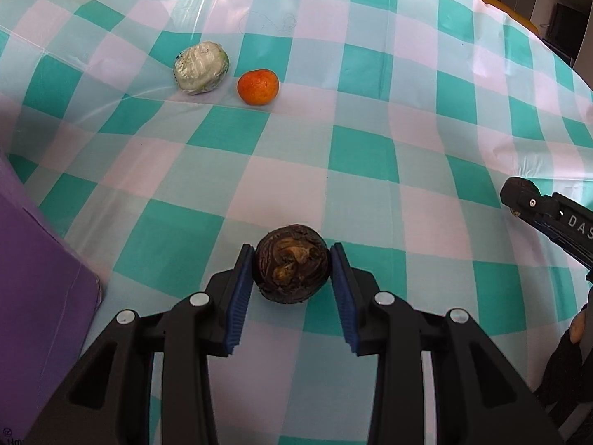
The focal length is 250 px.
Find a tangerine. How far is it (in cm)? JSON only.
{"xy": [258, 87], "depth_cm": 21.1}
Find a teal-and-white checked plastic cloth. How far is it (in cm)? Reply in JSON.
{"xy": [377, 149], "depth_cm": 20.6}
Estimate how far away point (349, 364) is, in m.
0.101
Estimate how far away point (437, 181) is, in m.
0.189
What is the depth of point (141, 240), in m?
0.134
